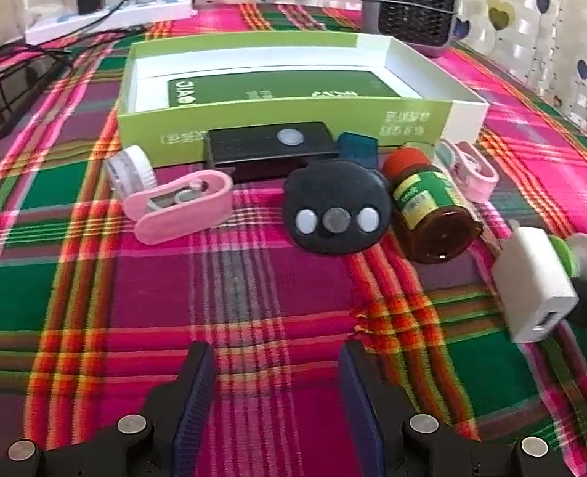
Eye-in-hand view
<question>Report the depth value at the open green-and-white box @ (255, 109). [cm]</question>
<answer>18.7 cm</answer>
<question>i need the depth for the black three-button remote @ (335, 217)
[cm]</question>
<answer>15.0 cm</answer>
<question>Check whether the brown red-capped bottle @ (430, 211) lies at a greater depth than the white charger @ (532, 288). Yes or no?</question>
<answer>yes</answer>
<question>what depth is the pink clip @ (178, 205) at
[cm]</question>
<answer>15.3 cm</answer>
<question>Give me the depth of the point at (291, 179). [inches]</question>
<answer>6.2 in</answer>
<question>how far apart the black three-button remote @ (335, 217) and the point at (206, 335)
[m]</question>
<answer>0.067 m</answer>
